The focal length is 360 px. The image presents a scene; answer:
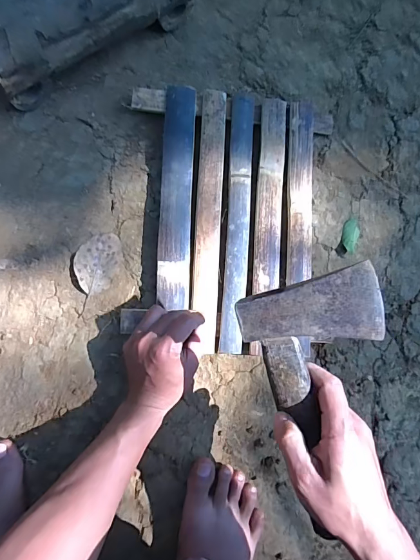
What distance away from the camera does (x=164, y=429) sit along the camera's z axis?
0.457 m

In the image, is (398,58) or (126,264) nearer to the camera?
(126,264)

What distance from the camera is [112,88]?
51.2 centimetres

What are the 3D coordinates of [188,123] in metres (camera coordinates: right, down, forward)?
(-0.029, -0.210, 0.483)

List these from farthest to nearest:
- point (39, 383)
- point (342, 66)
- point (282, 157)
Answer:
point (342, 66)
point (282, 157)
point (39, 383)

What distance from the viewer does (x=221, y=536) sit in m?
0.431

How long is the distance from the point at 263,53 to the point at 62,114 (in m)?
0.312

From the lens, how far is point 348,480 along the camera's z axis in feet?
0.932

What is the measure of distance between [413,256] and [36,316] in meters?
0.541

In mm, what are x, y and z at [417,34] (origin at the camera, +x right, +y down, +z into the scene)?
(338, -401, 587)

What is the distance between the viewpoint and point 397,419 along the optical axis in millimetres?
520

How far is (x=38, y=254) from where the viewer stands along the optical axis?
0.472 meters

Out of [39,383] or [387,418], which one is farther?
[387,418]

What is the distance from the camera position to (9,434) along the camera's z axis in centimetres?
44.8

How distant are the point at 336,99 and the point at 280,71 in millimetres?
95

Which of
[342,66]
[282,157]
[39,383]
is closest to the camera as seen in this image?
[39,383]

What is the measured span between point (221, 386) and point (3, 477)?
10.94 inches

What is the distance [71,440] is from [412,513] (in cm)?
48.3

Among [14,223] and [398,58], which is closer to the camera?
[14,223]

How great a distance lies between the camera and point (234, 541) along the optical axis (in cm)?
43.8

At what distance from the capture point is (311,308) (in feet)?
1.015

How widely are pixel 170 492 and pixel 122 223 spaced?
0.352 metres

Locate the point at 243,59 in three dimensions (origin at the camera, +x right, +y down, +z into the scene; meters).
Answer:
(0.050, -0.333, 0.544)
